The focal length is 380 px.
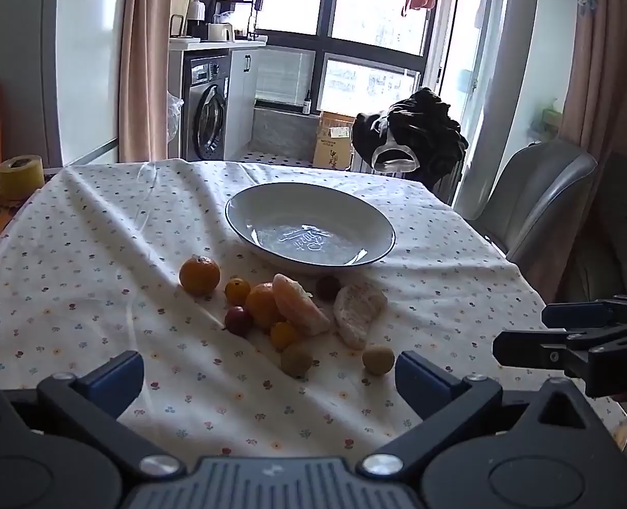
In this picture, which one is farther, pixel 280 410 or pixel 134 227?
pixel 134 227

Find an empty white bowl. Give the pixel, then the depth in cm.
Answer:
[310, 230], 49.8 cm

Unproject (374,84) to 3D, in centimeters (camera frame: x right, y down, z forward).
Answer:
(50.7, -134.1, 278.1)

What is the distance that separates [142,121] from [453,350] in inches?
50.90

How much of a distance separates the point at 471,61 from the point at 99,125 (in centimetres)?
180.8

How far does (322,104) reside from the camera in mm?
2906

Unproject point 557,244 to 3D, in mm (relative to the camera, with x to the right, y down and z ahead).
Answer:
(937, -43, 1238)

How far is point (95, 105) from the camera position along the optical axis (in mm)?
1002

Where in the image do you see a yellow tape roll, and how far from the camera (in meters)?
(20, 176), 0.445 meters

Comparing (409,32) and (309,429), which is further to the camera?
(409,32)

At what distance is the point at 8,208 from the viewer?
0.433 m

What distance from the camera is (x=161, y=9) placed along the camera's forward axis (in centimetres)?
109.1

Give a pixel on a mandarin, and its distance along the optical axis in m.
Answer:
(200, 274), 0.350 m

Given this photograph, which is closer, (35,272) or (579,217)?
(35,272)

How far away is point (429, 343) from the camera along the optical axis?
1.188ft

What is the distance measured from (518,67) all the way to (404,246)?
45.59 inches

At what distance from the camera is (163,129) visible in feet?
4.469

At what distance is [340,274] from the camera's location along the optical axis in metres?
0.429

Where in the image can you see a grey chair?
(532, 209)

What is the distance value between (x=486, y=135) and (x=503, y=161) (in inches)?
4.89

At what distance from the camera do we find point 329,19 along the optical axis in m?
2.509
